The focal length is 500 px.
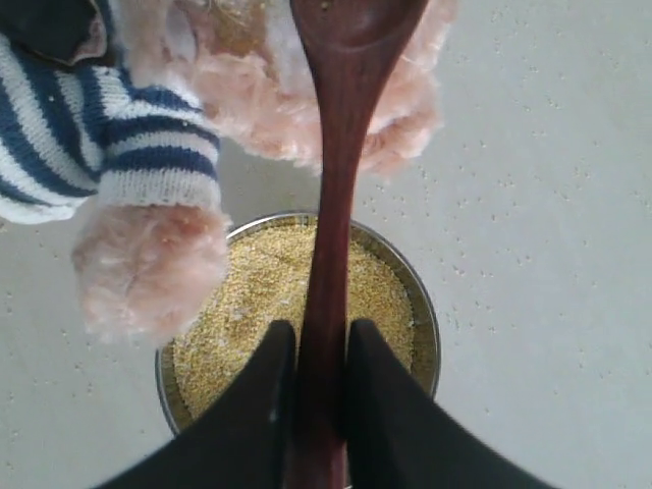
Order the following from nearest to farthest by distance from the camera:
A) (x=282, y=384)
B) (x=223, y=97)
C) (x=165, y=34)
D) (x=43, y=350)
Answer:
(x=282, y=384) < (x=165, y=34) < (x=223, y=97) < (x=43, y=350)

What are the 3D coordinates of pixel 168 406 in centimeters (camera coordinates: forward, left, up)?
(23.1, 7.1, -8.4)

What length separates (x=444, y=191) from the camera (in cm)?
32.1

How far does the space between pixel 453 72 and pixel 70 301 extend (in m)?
0.275

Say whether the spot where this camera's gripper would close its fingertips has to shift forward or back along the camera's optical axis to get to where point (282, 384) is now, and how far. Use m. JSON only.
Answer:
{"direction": "back", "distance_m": 0.032}

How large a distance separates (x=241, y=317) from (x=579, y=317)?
0.213 m

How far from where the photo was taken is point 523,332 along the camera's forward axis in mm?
316

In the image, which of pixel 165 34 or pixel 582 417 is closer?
pixel 165 34

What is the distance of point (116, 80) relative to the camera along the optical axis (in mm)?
164

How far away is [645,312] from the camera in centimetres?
32.4

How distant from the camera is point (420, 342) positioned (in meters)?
0.262

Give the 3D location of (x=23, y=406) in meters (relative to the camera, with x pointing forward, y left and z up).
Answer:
(0.286, 0.169, -0.104)

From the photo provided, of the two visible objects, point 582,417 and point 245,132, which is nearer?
point 245,132

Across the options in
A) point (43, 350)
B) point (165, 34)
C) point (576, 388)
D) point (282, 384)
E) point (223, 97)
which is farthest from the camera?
point (576, 388)

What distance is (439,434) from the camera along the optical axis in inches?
2.86

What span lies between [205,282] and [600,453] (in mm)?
285

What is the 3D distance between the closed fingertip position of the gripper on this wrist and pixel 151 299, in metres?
0.061

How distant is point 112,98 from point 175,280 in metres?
0.064

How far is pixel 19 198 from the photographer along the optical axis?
0.185 metres

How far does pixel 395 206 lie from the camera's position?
0.317 metres

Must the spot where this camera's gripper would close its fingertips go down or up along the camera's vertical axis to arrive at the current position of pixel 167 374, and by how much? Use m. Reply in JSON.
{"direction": "down", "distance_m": 0.040}

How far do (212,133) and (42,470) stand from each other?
0.228 metres

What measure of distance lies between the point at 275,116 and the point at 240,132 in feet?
0.049

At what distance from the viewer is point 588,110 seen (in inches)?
13.19

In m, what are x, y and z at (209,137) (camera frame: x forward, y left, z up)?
(0.186, 0.042, 0.032)

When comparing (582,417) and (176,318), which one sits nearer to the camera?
(176,318)

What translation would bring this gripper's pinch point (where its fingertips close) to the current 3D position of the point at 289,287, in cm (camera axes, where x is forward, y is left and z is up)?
(14.2, 1.7, -0.2)
